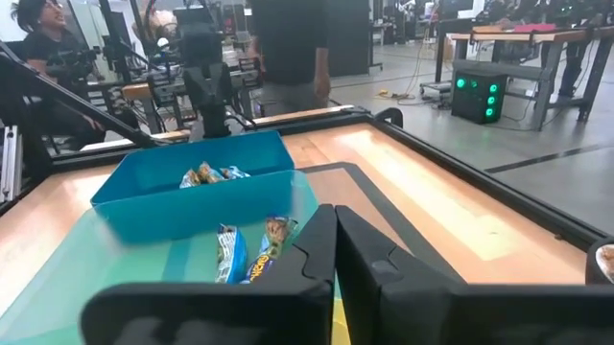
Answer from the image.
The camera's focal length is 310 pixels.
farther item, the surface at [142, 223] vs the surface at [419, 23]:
the surface at [419, 23]
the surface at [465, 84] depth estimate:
355.0 cm
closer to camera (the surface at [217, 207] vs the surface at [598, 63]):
the surface at [217, 207]
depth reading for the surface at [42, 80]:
59.2 cm
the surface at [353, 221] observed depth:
8.9 cm
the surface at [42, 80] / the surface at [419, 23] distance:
567.5 cm
